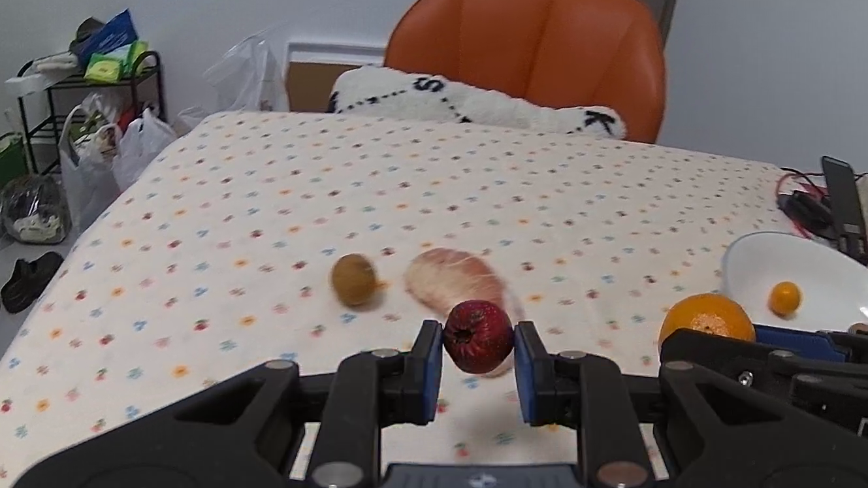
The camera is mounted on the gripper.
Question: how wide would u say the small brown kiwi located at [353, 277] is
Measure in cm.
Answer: 2.4 cm

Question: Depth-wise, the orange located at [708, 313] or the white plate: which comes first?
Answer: The orange

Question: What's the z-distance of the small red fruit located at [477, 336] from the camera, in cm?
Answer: 15.0 cm

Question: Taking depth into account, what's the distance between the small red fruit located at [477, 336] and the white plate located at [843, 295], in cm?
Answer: 32.5 cm

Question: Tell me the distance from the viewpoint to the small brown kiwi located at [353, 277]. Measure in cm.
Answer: 24.7 cm

